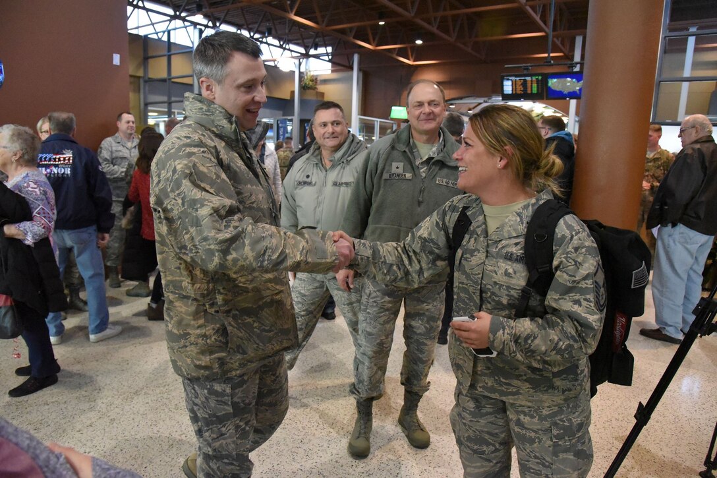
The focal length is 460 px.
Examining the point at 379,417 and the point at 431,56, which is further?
the point at 431,56

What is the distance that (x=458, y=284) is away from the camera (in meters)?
1.47

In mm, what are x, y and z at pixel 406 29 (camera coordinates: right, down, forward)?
(1592, -6982, 15336)

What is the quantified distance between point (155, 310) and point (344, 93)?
15.4m

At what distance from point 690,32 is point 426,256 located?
16.5 ft

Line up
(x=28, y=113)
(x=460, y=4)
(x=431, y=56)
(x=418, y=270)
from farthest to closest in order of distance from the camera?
(x=431, y=56)
(x=460, y=4)
(x=28, y=113)
(x=418, y=270)

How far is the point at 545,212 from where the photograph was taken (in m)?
1.29

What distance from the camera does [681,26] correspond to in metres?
9.85

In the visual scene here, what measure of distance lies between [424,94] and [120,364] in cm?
273

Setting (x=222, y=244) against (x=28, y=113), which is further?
(x=28, y=113)

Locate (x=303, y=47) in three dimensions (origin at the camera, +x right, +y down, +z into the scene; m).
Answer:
(-2.01, -6.98, 16.81)

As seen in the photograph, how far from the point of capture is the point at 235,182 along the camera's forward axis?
1.41 metres

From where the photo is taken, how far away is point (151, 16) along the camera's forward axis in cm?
1318

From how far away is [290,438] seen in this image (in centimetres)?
246

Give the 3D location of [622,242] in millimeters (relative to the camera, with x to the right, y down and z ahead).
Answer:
(746, 11, 1302)

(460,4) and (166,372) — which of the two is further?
(460,4)

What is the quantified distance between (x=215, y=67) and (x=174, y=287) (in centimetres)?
68

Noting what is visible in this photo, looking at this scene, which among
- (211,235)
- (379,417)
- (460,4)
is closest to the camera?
(211,235)

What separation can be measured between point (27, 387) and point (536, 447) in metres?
2.95

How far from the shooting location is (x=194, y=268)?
1355 millimetres

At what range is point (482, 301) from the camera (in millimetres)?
1410

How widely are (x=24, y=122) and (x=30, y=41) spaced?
833 mm

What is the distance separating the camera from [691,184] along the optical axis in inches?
150
